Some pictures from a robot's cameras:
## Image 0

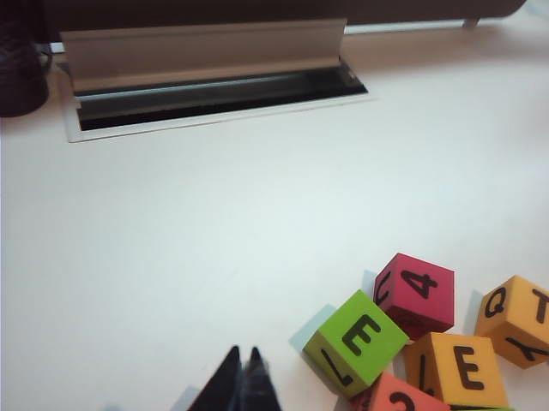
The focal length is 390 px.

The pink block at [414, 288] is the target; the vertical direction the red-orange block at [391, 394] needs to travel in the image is up.
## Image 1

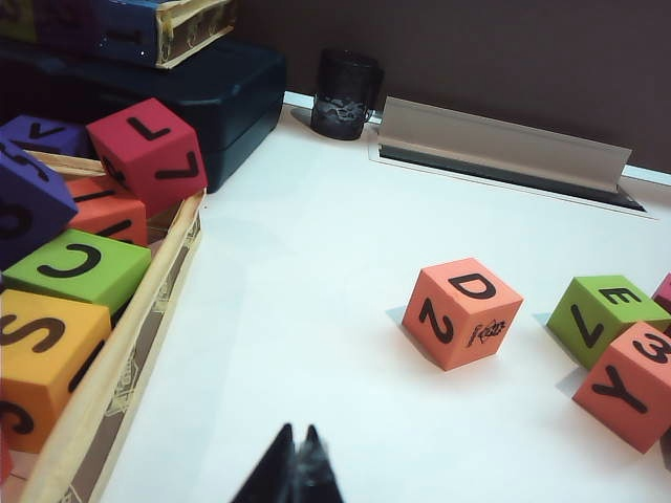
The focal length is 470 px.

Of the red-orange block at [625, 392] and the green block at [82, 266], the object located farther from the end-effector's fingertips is the red-orange block.
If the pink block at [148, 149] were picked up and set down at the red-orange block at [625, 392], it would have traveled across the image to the right.
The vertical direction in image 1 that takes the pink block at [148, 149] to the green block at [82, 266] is down.
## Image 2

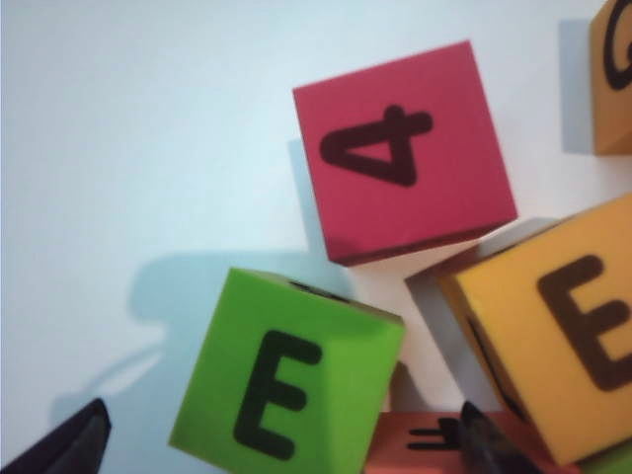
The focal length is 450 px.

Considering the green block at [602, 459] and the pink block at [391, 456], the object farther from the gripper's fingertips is the green block.
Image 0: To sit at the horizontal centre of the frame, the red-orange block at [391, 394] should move left.
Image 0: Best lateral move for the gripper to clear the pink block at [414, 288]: left.
